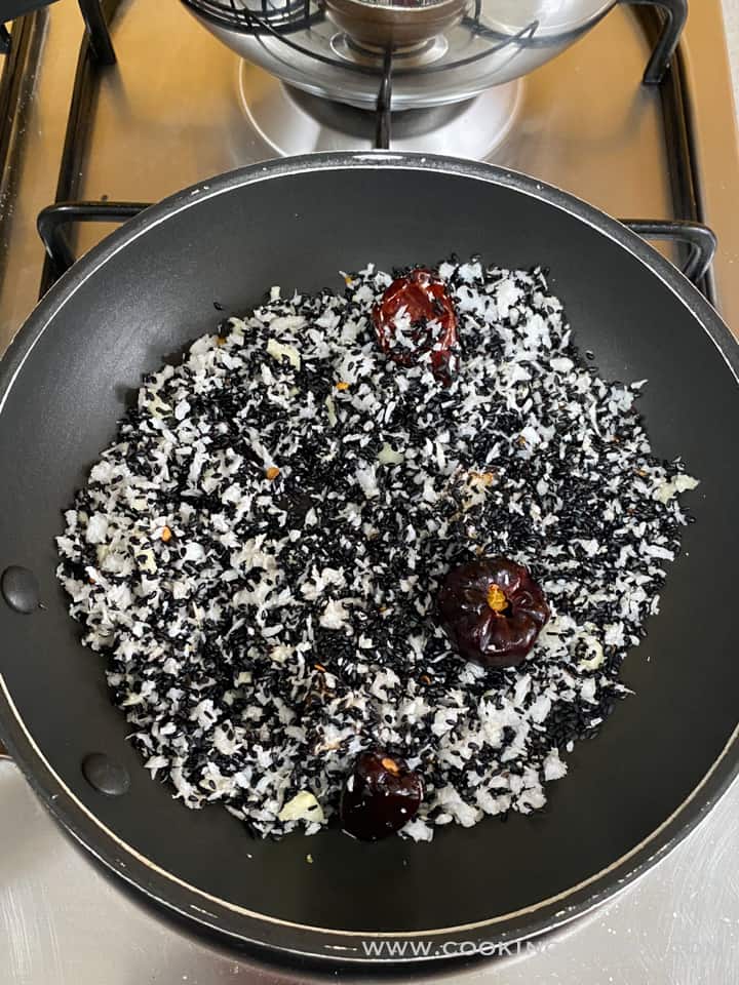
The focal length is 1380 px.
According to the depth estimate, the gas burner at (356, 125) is 524 mm from the camera.
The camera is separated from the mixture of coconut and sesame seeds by 444 mm.
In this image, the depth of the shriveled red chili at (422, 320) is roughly 457 mm.
